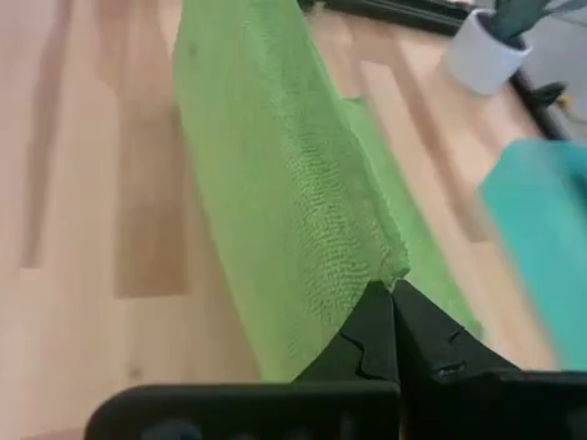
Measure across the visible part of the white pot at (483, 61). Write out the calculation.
Actual span ≈ 9.7 cm
Opposite edges: (458, 30), (510, 77)
Span in pixels = sqrt((510 - 458)^2 + (77 - 30)^2) = 70 px
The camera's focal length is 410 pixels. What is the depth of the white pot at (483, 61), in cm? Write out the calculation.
Distance = focal length * actual span / span in pixels = 410 * 9.7 / 70 = 56.8 cm
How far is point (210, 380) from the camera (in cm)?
25.5
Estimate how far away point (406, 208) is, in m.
0.400
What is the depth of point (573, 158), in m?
0.481
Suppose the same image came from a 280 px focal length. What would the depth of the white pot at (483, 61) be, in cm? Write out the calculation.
Distance = focal length * actual span / span in pixels = 280 * 9.7 / 70 = 38.8 cm
